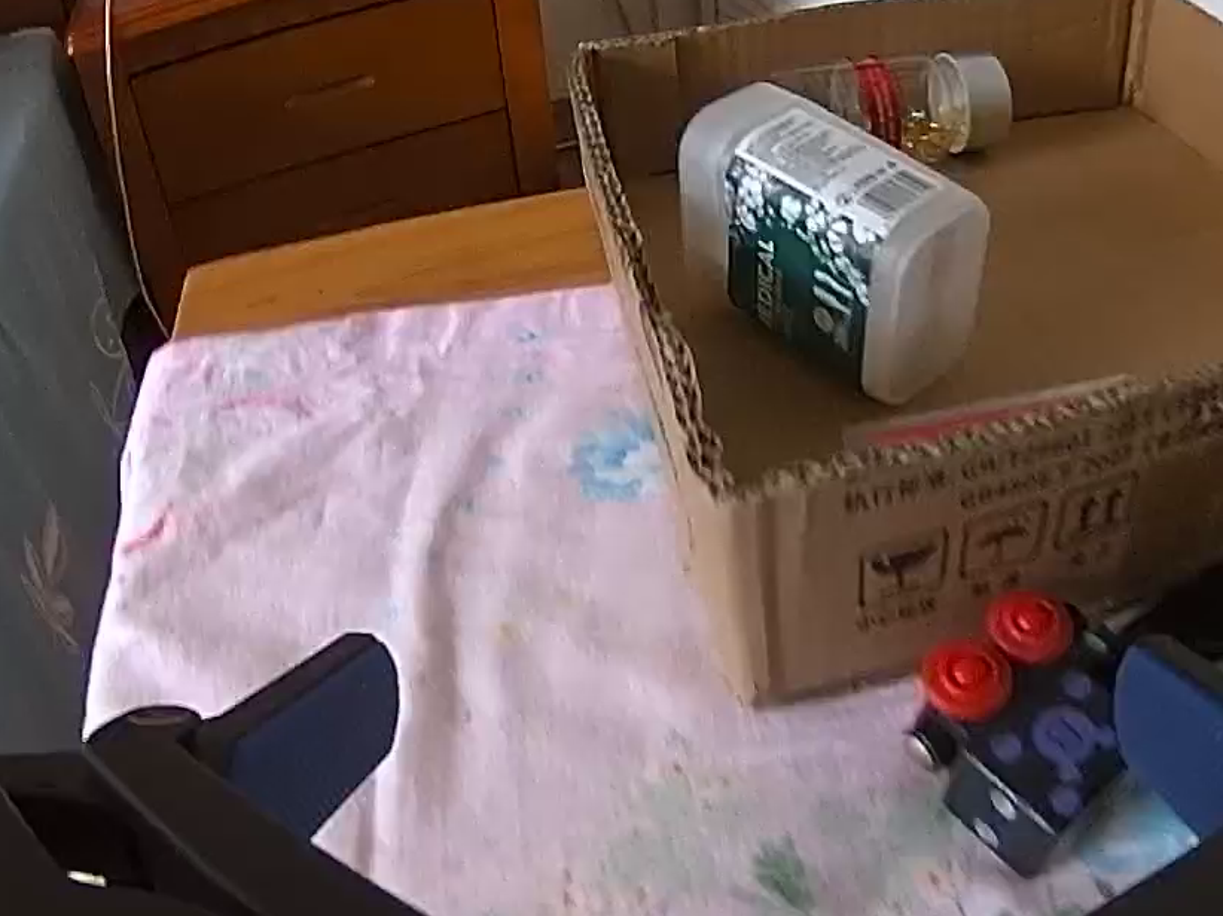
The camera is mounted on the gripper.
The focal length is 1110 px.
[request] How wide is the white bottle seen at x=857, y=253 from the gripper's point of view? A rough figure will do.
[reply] ~63 mm
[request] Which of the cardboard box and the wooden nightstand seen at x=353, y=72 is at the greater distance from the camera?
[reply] the wooden nightstand
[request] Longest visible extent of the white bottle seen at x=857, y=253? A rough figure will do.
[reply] ~97 mm
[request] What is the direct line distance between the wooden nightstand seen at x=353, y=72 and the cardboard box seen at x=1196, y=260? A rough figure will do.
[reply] ~907 mm
